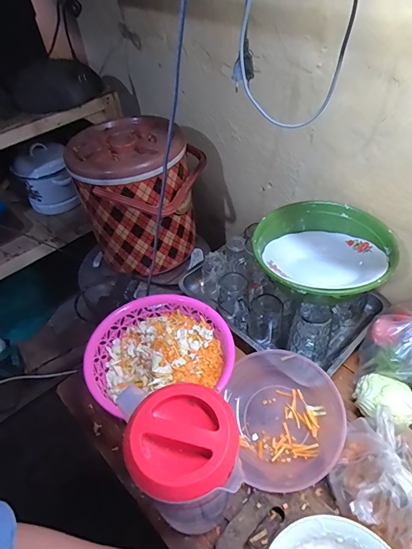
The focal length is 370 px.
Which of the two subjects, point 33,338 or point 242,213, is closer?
point 242,213

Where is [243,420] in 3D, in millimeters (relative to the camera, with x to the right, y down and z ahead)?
(66, 258, 656)

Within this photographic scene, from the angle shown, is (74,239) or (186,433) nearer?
(186,433)

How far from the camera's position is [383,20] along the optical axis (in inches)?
21.05

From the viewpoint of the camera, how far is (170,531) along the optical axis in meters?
0.555

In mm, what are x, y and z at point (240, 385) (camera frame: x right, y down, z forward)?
(62, 201, 671)

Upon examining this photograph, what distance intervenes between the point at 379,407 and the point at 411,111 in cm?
46.4

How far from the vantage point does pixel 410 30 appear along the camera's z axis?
1.691 ft

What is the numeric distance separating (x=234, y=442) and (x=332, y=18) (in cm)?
65.2

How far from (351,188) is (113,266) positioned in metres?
0.634

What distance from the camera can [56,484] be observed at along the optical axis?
1.111 metres

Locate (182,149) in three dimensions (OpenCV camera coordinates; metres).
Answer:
(-0.054, -0.287, 0.850)

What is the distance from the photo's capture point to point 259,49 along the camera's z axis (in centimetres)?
70.7

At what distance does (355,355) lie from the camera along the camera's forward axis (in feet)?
2.320

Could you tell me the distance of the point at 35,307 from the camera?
170.7cm

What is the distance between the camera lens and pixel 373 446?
0.543 metres

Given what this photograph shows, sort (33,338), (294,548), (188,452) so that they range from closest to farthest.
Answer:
(188,452) → (294,548) → (33,338)

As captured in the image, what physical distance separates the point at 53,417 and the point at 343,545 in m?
1.384

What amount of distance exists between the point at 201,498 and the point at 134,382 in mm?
324

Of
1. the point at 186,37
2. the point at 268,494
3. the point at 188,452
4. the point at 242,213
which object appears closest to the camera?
the point at 188,452

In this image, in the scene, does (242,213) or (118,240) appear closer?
(118,240)

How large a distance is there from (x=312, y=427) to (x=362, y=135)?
510mm

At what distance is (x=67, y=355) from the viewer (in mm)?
1439
